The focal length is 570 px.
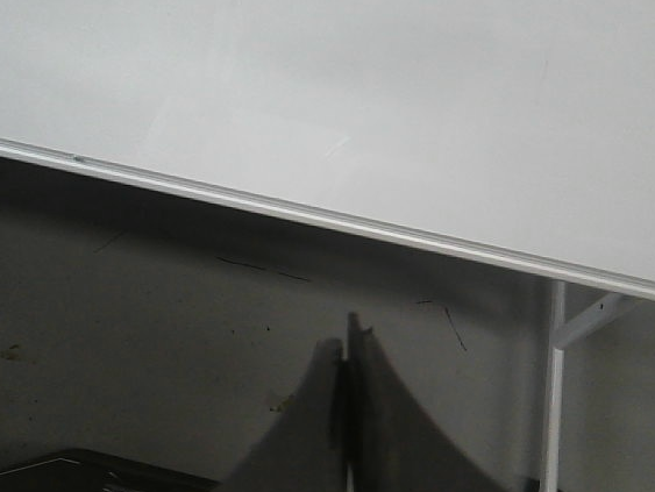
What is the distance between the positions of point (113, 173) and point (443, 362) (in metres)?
0.785

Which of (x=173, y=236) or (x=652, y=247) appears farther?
(x=173, y=236)

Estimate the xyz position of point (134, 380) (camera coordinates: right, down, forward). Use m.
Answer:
(-0.352, 0.245, 1.072)

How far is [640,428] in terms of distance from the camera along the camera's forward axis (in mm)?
1054

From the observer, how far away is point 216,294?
44.92 inches

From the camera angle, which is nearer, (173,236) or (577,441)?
(577,441)

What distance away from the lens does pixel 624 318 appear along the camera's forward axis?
1.144 meters

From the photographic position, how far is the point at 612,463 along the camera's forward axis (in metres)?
1.026

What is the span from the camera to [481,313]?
114.2 cm

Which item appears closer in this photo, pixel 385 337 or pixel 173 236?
pixel 385 337

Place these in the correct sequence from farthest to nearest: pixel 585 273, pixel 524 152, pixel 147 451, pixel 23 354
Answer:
pixel 23 354 → pixel 147 451 → pixel 585 273 → pixel 524 152

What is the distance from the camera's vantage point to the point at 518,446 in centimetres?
104.1

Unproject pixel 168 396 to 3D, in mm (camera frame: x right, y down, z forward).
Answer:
(-288, 271, 1063)

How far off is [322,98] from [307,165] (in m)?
0.057

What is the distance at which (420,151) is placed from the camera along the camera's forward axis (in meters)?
0.425

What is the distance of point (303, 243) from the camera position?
1.192 metres

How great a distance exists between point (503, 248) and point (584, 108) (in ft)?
0.408

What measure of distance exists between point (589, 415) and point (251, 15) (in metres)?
0.973

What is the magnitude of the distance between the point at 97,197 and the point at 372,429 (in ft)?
4.123

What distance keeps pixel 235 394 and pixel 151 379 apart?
6.15 inches

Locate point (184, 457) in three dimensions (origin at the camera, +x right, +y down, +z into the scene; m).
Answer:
(-0.247, 0.365, 1.019)

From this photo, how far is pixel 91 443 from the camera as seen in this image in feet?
3.362

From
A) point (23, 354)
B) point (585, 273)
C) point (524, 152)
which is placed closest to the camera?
point (524, 152)
